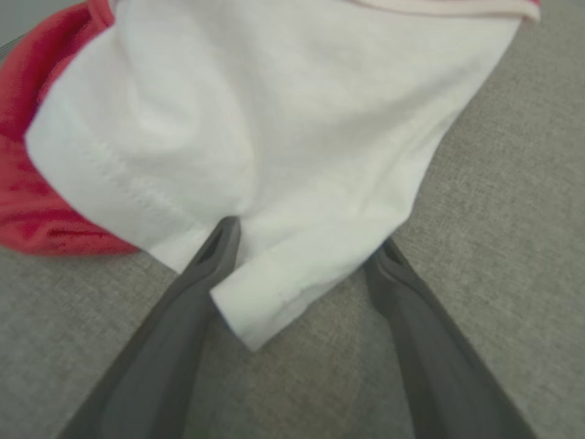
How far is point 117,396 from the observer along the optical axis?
5.4 cm

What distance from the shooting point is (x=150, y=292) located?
0.273 ft

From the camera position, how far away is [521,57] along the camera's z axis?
4.99 inches

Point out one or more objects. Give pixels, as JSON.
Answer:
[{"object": "garment", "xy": [278, 153]}]

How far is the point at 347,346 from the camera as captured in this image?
0.08 m

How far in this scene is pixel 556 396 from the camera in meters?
0.08

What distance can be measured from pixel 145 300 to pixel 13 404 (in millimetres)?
41

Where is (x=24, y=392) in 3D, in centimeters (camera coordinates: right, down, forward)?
(-6.8, 4.5, 7.2)

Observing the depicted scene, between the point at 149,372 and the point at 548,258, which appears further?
the point at 548,258

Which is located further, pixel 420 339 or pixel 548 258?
pixel 548 258

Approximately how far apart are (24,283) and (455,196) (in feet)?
0.43

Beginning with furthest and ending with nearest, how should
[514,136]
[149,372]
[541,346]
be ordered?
[514,136] → [541,346] → [149,372]

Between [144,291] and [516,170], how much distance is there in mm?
125

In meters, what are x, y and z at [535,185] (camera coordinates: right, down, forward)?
(0.082, -0.011, 0.098)

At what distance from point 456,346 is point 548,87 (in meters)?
0.12

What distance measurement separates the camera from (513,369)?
0.08 m

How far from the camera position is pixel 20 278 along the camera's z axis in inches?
3.25

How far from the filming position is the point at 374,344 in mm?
79
